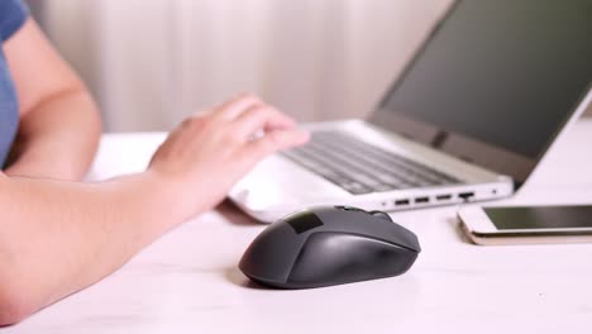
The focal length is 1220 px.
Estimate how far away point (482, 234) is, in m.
0.766
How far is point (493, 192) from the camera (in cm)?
87.2
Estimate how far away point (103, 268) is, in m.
0.712
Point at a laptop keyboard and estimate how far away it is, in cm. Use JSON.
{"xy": [362, 165], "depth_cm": 95.0}
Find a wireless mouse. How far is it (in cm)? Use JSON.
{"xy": [329, 248], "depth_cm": 69.2}
